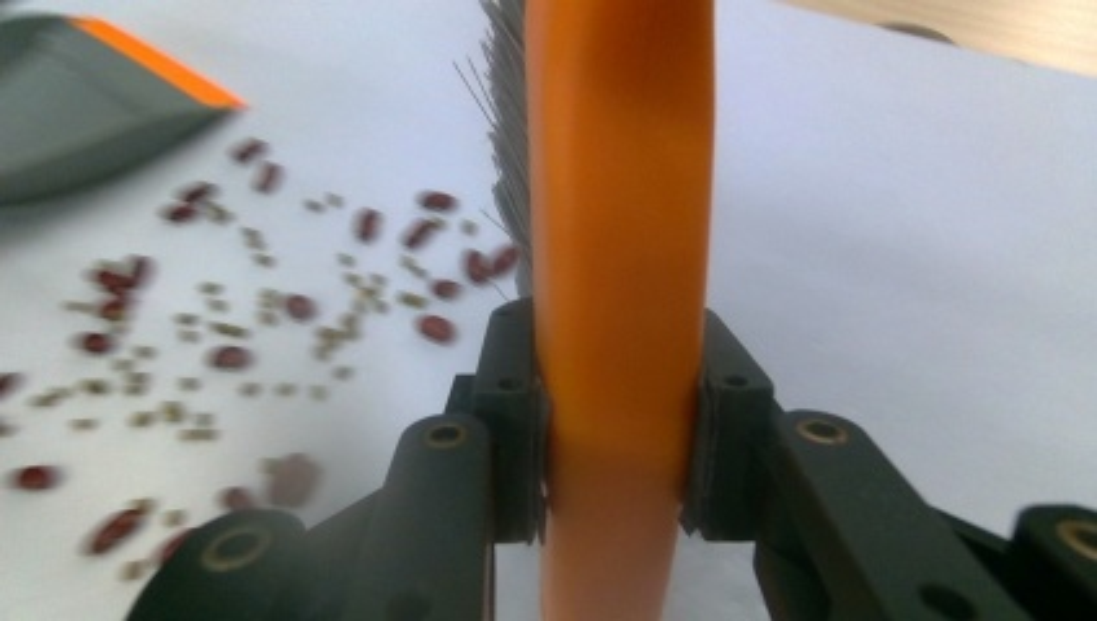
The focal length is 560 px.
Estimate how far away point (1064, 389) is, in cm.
16.7
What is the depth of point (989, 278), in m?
0.19
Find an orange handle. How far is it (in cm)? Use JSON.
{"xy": [619, 53], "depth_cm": 6.5}
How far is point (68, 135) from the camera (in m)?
0.30
